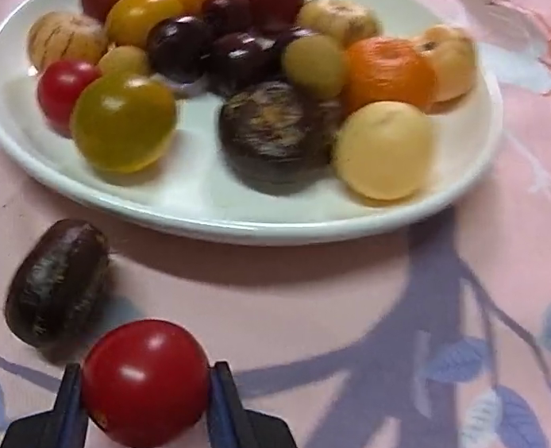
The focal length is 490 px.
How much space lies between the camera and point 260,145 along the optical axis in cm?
17.9

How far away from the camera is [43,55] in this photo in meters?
0.196

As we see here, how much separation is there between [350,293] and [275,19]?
0.161m

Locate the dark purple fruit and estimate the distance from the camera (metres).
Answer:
(58,291), 0.126 metres

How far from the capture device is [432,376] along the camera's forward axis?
15.5cm

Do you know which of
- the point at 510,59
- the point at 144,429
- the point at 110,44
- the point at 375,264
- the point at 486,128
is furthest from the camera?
the point at 510,59

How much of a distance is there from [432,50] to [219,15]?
10.9 cm

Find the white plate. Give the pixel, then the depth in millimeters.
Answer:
(467, 169), 177 millimeters

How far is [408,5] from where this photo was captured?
10.79 inches

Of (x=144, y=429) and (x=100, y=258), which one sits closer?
(x=144, y=429)

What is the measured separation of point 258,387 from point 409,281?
6.9 cm

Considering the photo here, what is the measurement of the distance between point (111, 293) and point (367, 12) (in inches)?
7.59

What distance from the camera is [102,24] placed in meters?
0.237

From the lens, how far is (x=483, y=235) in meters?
0.196

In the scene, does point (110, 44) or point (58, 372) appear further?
point (110, 44)

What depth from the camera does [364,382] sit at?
15.2 cm

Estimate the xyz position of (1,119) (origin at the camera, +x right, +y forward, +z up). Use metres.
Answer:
(-0.106, 0.168, 0.043)

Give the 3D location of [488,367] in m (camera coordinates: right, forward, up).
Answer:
(0.079, 0.159, -0.048)

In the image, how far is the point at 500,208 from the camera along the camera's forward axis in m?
0.208

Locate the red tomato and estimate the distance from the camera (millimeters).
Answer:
[144,383], 98 millimeters
